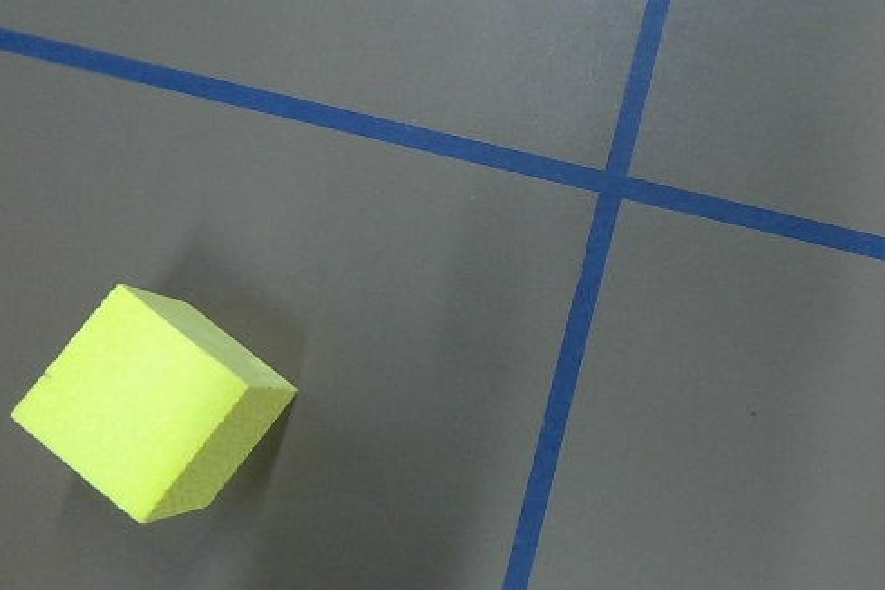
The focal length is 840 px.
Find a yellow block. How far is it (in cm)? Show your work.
Position in the image: (154, 404)
Opposite edges: (72, 339), (235, 469)
Apparent span = √((235 - 72)² + (469 - 339)²) = 208 px
Real span ≈ 7.9 cm
Distance = focal length · real span / apparent span = 840 · 7.9 / 208 = 31.9 cm
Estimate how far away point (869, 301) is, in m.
0.366
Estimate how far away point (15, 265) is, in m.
0.364
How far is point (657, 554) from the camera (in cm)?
35.0
